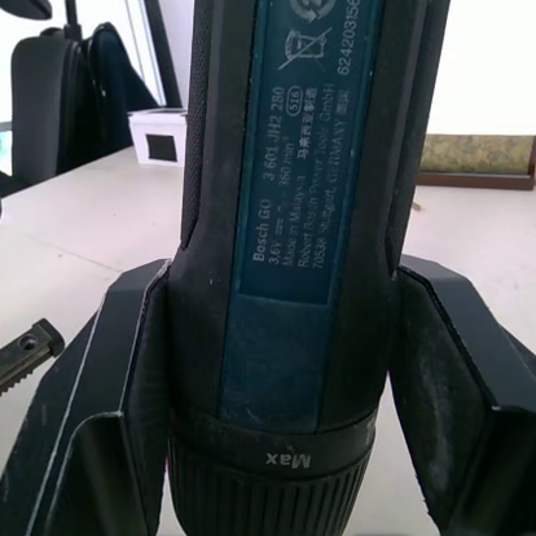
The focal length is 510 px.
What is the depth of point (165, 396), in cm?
8.0
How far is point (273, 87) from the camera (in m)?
0.064
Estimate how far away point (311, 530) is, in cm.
8.5
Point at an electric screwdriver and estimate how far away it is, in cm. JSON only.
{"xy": [316, 45], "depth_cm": 6.2}
